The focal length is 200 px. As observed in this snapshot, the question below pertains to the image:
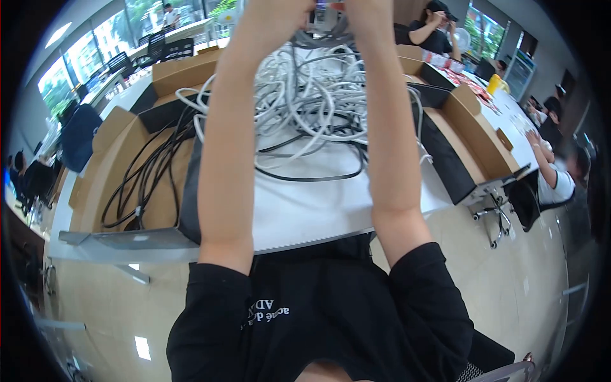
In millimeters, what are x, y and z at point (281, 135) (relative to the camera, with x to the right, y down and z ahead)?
(-50, -124, 394)

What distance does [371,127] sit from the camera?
212mm

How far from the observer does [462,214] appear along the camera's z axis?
1195 millimetres

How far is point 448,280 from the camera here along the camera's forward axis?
0.177m

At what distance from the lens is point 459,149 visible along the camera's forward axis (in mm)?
415

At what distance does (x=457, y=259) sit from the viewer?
103.6 cm

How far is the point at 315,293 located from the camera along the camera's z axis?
216 millimetres

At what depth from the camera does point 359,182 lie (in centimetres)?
33.5

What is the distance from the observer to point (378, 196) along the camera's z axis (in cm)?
25.6

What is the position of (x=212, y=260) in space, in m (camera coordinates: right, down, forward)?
(-0.108, 0.076, 0.201)

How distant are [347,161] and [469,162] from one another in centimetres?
38.3

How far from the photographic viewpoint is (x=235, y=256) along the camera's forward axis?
0.691 ft

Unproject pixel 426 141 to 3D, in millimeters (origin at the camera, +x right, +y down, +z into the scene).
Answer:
(284, -126, 381)

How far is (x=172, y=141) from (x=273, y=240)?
28.4 cm

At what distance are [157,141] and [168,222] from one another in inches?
9.32
